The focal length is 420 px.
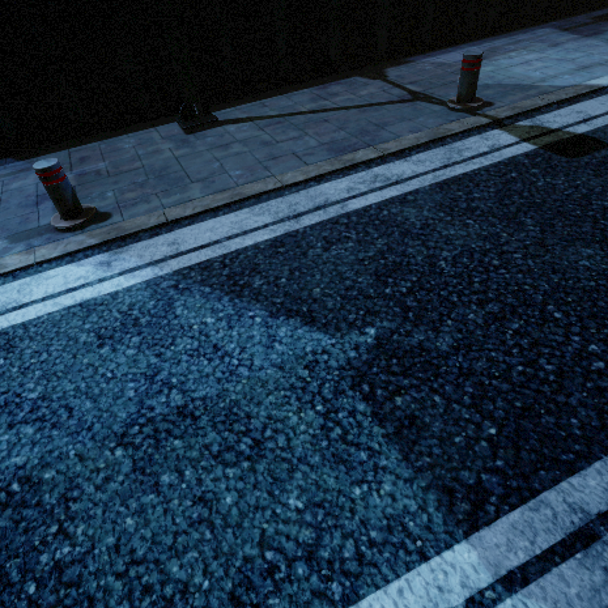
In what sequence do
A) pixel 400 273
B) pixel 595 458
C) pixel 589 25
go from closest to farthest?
pixel 595 458 → pixel 400 273 → pixel 589 25

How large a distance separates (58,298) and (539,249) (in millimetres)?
3855

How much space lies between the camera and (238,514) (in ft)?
6.39

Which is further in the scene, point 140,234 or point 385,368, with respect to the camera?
point 140,234

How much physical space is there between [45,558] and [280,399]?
1.38m

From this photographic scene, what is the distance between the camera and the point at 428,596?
1625 millimetres

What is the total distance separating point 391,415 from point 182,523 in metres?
1.22

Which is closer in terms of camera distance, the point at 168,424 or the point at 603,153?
the point at 168,424

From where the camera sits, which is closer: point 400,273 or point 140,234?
point 400,273

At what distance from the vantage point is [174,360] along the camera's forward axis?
2767 mm

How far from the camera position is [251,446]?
2.22 metres

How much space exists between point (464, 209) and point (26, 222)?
443cm

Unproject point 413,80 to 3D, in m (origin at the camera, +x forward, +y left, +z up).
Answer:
(6.86, -1.71, 3.46)

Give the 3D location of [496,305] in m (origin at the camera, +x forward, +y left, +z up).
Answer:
(2.88, -1.31, -0.02)

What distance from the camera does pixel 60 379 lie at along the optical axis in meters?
2.73

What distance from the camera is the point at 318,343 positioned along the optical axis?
2764 mm

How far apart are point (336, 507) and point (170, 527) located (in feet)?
2.64

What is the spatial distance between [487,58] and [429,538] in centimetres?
797

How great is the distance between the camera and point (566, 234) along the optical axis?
3.41 metres

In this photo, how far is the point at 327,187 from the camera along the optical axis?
446cm

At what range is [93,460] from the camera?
2243mm

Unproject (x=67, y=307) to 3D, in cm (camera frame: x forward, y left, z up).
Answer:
(331, 188, -4)

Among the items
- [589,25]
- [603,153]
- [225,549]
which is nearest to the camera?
[225,549]
